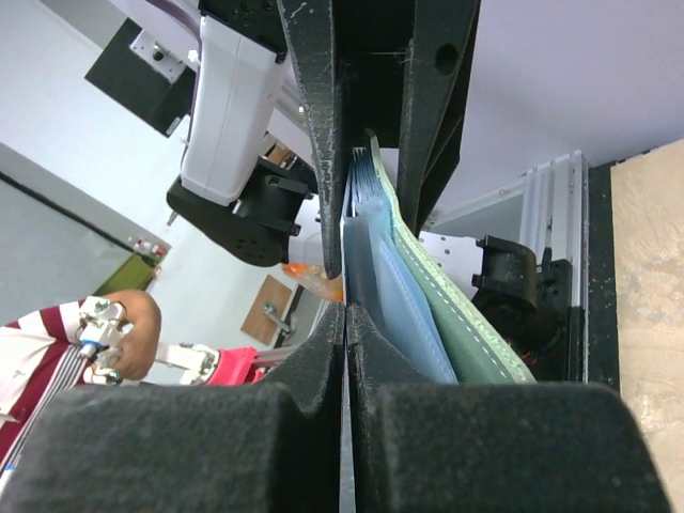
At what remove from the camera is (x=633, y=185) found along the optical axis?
53.3 centimetres

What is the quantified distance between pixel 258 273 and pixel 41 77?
1.67 meters

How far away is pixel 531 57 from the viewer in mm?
528

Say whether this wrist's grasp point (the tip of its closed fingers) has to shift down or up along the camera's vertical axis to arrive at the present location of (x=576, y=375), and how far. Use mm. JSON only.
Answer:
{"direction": "down", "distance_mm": 107}

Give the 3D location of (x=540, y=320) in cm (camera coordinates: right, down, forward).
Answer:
(21.2, 6.4, 46.2)

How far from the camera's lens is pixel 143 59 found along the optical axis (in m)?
1.01

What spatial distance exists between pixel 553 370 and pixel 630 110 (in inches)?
14.14

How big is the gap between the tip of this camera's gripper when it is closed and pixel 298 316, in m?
2.77

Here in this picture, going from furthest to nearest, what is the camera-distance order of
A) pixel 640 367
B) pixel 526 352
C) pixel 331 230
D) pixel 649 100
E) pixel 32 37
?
pixel 32 37 → pixel 649 100 → pixel 526 352 → pixel 640 367 → pixel 331 230

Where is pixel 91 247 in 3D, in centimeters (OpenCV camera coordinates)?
(-149.1, -8.5, 240.4)

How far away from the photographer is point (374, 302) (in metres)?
0.14

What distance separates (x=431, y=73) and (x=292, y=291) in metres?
2.89

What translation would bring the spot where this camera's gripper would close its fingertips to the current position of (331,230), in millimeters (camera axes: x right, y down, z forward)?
(-5, -28, 8)

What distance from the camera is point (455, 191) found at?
76.0 centimetres

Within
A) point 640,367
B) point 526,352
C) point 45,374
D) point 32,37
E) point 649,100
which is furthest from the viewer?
point 32,37

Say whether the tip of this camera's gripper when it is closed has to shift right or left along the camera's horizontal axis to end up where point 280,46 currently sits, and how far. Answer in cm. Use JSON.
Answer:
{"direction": "left", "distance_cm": 4.1}

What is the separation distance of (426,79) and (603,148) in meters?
0.58

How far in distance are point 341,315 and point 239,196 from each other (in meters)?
0.32

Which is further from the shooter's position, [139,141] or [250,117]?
[139,141]

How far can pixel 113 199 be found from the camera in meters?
2.44

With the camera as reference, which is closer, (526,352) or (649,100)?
(526,352)

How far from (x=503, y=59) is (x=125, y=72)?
901 mm

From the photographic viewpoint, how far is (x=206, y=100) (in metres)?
0.31

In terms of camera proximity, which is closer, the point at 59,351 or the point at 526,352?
the point at 526,352

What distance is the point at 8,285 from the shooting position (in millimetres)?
2142

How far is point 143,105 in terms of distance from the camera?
3.431 feet

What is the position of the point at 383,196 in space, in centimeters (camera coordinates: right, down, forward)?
(1.2, -2.4, 15.1)
